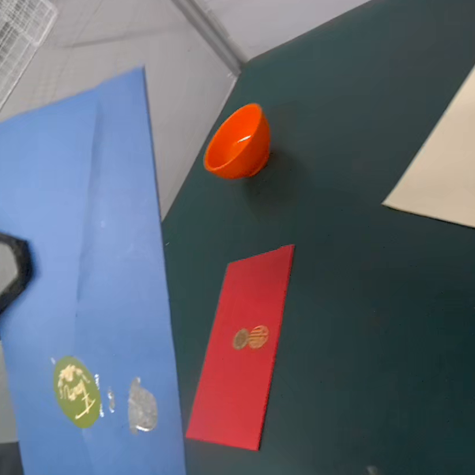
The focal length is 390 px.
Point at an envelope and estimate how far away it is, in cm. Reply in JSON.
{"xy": [89, 307], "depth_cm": 16.3}
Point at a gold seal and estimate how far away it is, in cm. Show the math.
Pixel: (77, 392)
Endpoints: (65, 356), (88, 427)
Size in the image = sqrt((88 - 65)^2 + (427 - 356)^2) = 75 px
True size ≈ 3.1 cm
Depth = focal length * true size / size in the image = 390 * 3.1 / 75 = 16.1 cm
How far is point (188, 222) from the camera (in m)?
0.676
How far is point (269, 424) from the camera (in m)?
0.369
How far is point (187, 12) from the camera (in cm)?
73.8
